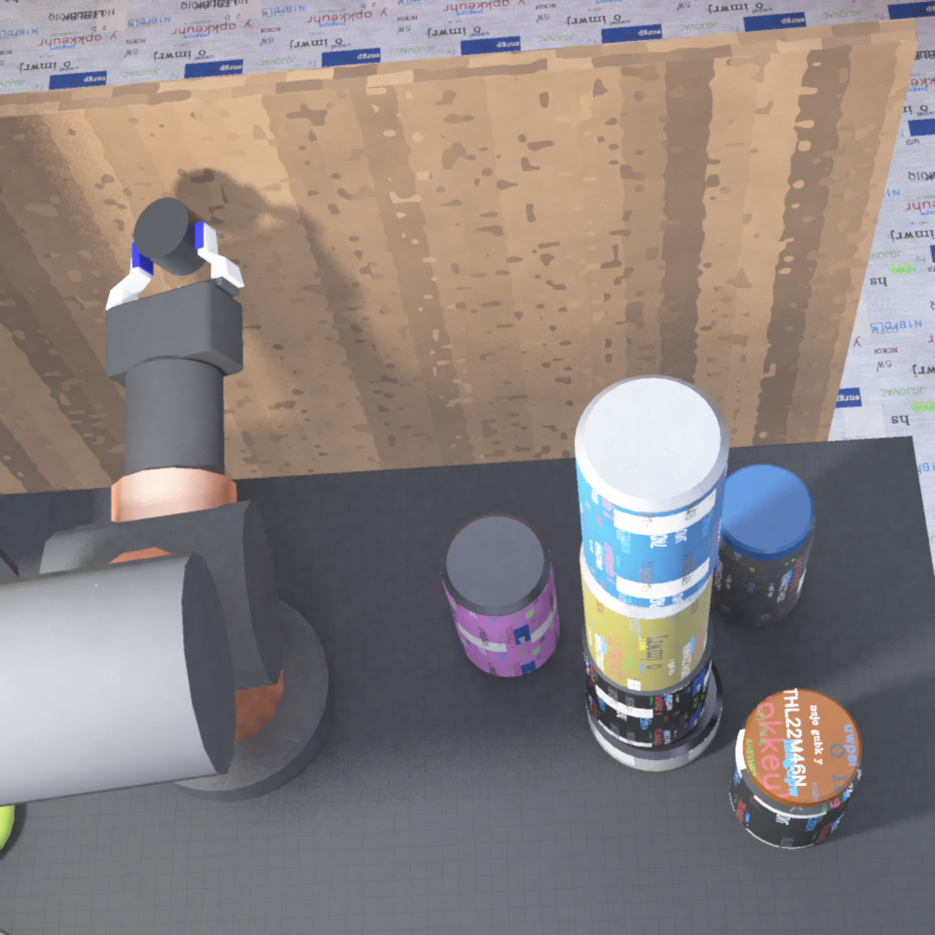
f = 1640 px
Euclidean the can at (501, 594)–the cylinder at (169, 236) (inches):
13.4
the can at (501, 594) distance from viewpoint (inches):
37.8
the jar at (762, 545) depth (inches):
37.6
estimated depth of the surface at (268, 38) (inches):
82.6
the surface at (129, 312) depth (from camera) (inches):
42.3
